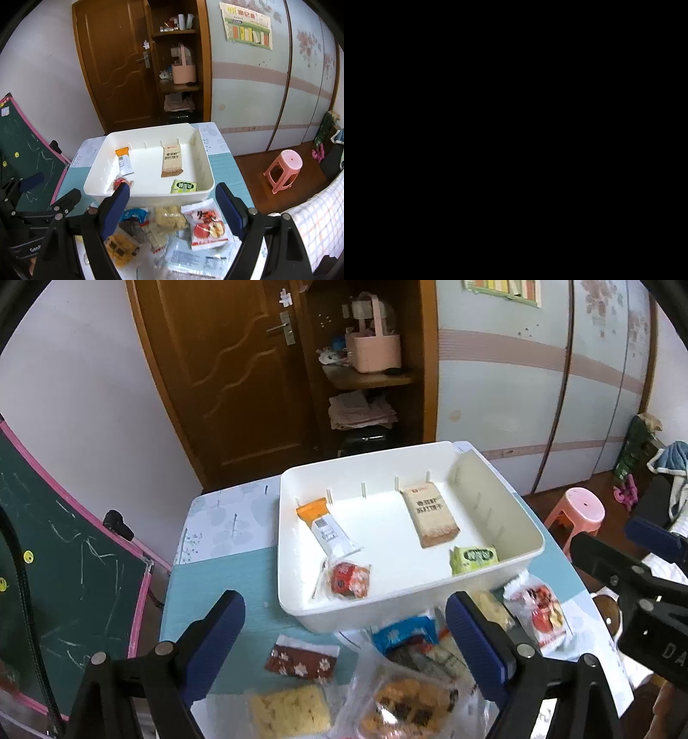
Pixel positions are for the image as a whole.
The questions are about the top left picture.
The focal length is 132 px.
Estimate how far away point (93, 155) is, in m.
0.492
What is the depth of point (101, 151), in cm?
36.8
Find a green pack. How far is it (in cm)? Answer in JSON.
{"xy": [184, 186], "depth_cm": 32.7}
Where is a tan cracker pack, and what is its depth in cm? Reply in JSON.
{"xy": [172, 160], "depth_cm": 40.2}
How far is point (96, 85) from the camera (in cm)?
126.6
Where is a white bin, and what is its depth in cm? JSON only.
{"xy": [150, 197], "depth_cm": 25.2}
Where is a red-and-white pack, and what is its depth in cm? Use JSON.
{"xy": [206, 221], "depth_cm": 22.5}
